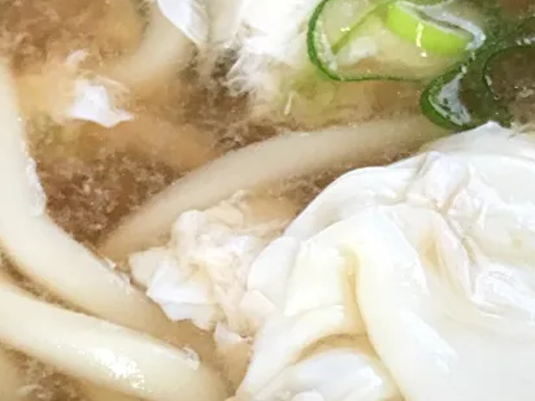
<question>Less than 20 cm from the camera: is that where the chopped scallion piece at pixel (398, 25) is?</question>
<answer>nope</answer>
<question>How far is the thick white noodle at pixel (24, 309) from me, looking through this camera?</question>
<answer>~27.9 cm</answer>
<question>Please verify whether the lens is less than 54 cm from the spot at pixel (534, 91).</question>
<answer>yep</answer>
